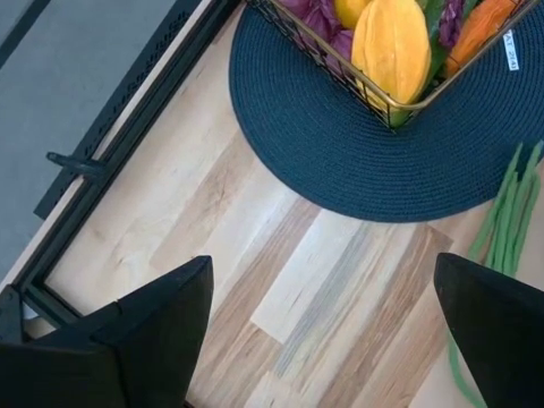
Pushing the basket located at (396, 112) leftward: does that bring it nearer the image centre? Format: JSON

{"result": "yes"}

If the camera were rotated 180 degrees about its viewing axis, would the smooth yellow toy fruit located at (391, 43) appear to the left of the gripper? Format: JSON

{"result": "yes"}

If an object sitting exactly at the photo's centre swapped places with the basket located at (396, 112), which way would the basket located at (396, 112) move, left or right? Format: JSON

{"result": "left"}

